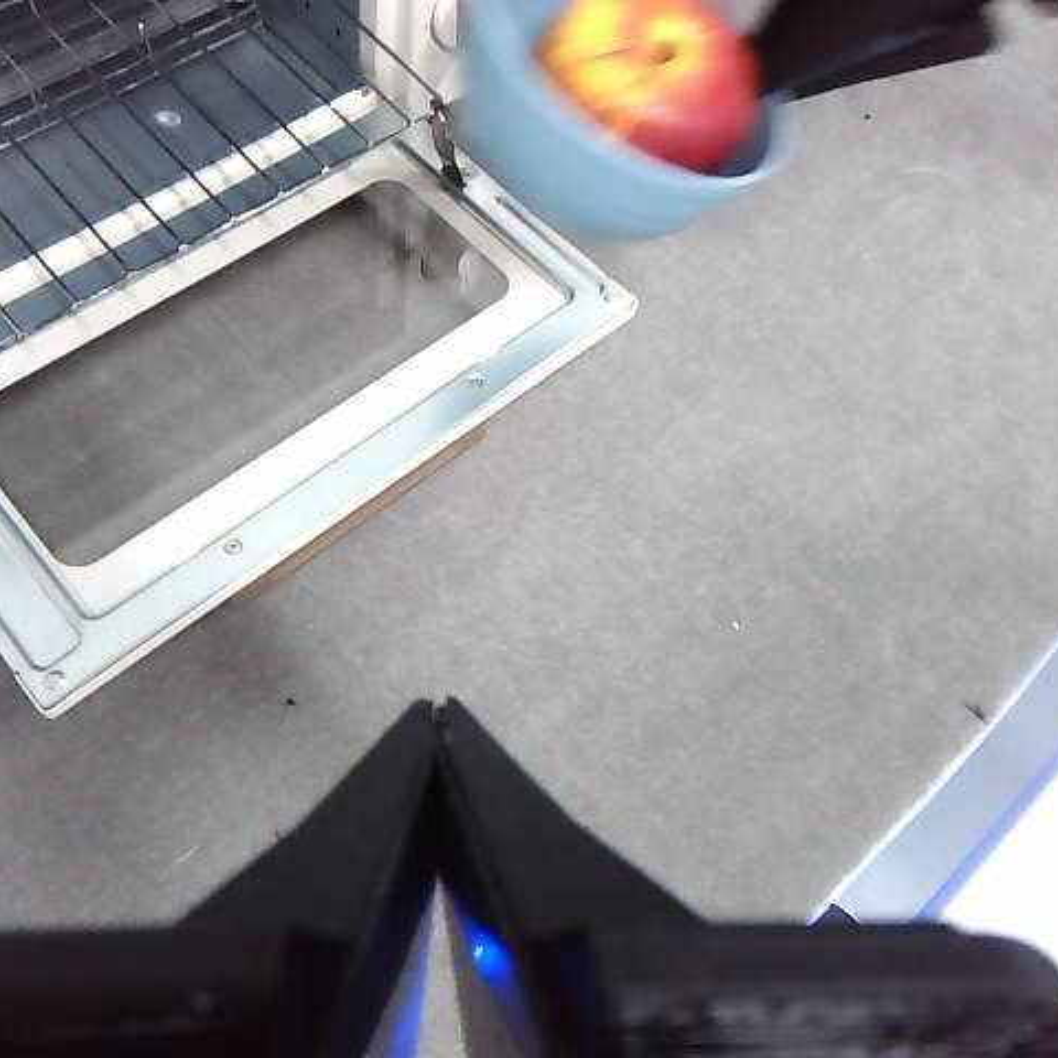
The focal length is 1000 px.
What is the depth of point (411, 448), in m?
0.397
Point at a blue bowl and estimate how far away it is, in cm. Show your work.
Pixel: (587, 181)
Edge pixels: (467, 70), (735, 195)
Apparent size = sqrt((735 - 467)**2 + (195 - 70)**2) = 296 px
Real size ~ 10.1 cm
Depth = focal length * real size / apparent size = 1000 * 10.1 / 296 = 34.1 cm
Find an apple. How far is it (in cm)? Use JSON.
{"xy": [662, 71], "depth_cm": 32.9}
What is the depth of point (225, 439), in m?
0.443
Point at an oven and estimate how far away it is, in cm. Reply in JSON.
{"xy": [142, 281], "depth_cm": 44.1}
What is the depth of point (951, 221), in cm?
53.0
